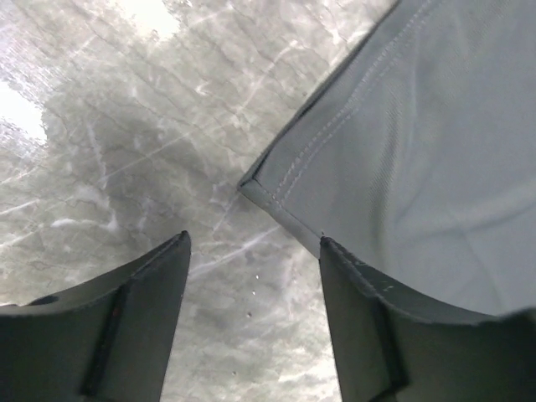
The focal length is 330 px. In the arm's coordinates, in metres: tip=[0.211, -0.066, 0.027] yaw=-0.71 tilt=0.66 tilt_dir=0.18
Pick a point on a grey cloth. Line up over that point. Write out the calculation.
Grey cloth: pixel (404, 162)
Where the gripper would land: (238, 225)
Error right in the picture ≈ 0.104 m
Error up in the picture ≈ 0.022 m
Picture right, in the arm's axes = (cos(yaw), sin(yaw)) = (cos(-0.71), sin(-0.71)) = (0.758, -0.652)
Picture up, in the arm's axes = (-sin(yaw), cos(yaw)) = (0.652, 0.758)
Move = error right · picture right + error up · picture up = 0.104 · (0.758, -0.652) + 0.022 · (0.652, 0.758) = (0.093, -0.051) m
Goal = tip + move = (0.211, -0.066) + (0.093, -0.051) = (0.304, -0.117) m
Distance to move = √(0.093² + (-0.051)²) = 0.106 m
Lined up before the move (within 0.02 m)? 0.106 ≥ 0.02, so no
